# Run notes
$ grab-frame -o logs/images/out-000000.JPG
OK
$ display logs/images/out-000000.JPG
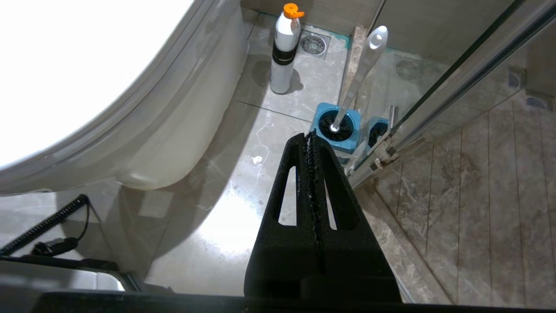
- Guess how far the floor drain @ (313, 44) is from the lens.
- Roughly 35.4 in.
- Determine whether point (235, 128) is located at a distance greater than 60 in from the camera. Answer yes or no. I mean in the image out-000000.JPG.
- No.
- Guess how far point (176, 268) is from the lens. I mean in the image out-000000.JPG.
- Roughly 25.0 in.
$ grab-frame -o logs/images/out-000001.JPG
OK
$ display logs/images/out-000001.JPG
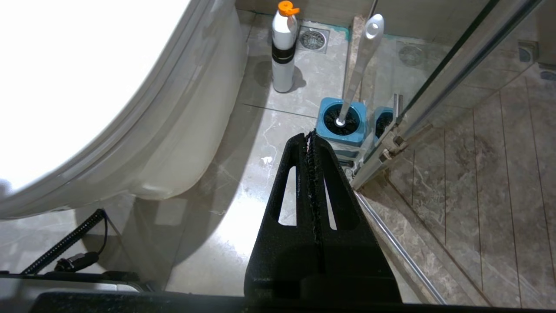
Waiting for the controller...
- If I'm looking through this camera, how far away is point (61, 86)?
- Roughly 12.4 in.
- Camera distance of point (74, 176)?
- Roughly 12.1 in.
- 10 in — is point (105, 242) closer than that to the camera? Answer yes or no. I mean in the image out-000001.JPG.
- No.
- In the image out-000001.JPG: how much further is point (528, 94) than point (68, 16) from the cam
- Roughly 17.6 in.
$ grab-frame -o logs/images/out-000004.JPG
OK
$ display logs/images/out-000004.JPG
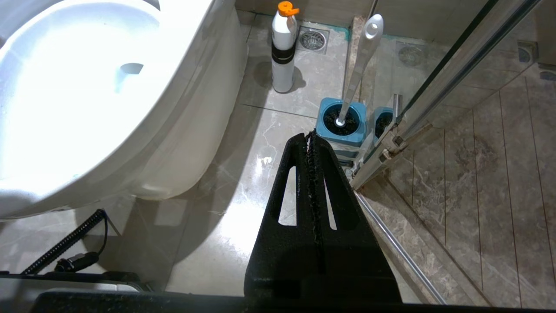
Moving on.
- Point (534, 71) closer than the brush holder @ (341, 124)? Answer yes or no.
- No.
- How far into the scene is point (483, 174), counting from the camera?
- Roughly 27.6 in.
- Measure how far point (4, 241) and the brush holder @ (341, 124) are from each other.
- Roughly 34.2 in.
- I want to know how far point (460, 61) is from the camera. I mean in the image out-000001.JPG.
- Roughly 10.2 in.
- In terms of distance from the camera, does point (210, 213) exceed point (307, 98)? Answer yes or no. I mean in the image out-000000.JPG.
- No.
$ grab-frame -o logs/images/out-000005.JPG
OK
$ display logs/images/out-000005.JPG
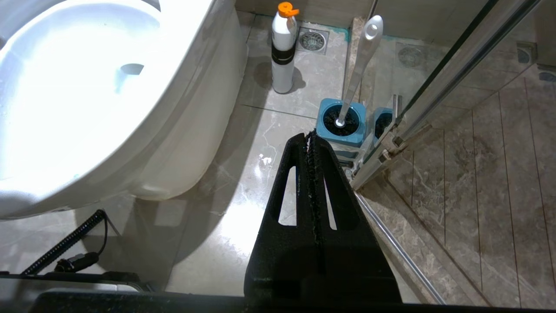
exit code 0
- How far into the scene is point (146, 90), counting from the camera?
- Roughly 14.1 in.
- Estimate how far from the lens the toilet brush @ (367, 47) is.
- Roughly 14.7 in.
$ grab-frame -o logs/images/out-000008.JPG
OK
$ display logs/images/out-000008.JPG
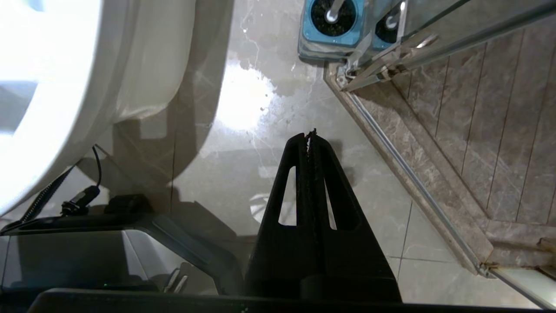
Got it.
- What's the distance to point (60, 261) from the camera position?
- Roughly 17.6 in.
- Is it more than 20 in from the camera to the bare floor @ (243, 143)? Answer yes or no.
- Yes.
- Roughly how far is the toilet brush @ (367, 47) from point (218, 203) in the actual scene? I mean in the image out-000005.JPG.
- Roughly 19.9 in.
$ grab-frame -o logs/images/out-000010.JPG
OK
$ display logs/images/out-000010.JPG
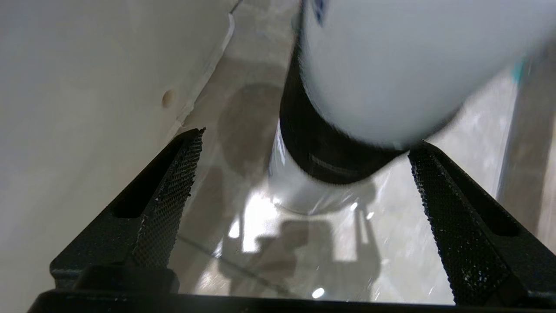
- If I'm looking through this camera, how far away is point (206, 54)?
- Roughly 9.6 in.
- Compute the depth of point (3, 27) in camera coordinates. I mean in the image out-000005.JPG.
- Roughly 17.2 in.
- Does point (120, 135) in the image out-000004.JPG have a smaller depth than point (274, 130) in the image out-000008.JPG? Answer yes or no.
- Yes.
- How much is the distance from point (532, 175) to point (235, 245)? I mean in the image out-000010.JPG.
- Roughly 10.2 in.
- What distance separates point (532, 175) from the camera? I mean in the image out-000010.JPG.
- Roughly 9.2 in.
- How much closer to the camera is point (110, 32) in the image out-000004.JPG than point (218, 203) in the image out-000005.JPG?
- 6.5 in.
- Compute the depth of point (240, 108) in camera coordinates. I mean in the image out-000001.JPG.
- Roughly 31.3 in.
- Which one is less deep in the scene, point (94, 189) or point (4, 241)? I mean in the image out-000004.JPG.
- Point (94, 189).
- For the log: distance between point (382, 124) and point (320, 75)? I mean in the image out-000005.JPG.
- Roughly 15.9 in.
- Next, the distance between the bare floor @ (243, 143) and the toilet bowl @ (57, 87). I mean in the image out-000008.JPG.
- Roughly 17.0 in.
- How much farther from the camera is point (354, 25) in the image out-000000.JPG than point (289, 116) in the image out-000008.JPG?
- 8.3 in.
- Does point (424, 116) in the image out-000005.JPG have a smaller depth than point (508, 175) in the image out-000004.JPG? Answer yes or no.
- Yes.
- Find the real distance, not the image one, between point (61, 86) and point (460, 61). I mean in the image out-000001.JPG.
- Roughly 16.8 in.
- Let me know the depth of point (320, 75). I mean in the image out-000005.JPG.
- Roughly 33.3 in.
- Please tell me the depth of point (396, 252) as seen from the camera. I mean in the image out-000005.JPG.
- Roughly 24.0 in.
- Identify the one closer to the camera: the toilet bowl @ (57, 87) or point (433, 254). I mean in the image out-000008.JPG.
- The toilet bowl @ (57, 87).
